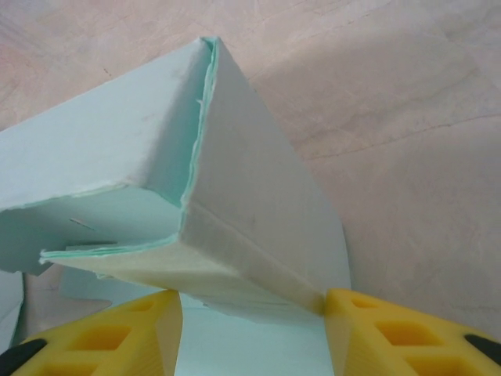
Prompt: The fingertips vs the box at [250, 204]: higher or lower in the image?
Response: lower

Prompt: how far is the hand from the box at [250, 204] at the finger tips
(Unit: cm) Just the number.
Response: 4.0

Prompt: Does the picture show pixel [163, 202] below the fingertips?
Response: no

